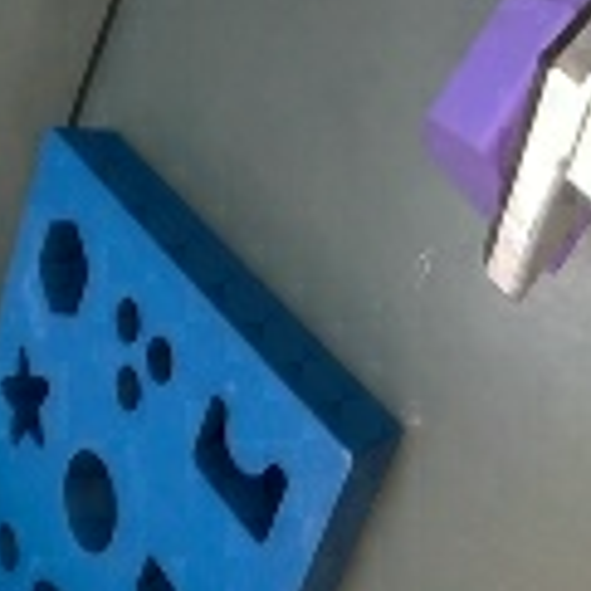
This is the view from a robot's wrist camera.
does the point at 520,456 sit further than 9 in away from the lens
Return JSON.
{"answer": true}
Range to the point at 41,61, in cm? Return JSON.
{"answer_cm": 46.3}
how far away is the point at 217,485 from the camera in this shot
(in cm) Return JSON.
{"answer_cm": 37.7}
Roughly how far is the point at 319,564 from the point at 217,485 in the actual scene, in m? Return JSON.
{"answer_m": 0.058}
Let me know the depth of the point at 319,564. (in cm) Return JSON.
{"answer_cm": 35.6}
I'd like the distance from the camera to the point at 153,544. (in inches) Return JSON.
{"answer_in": 15.7}
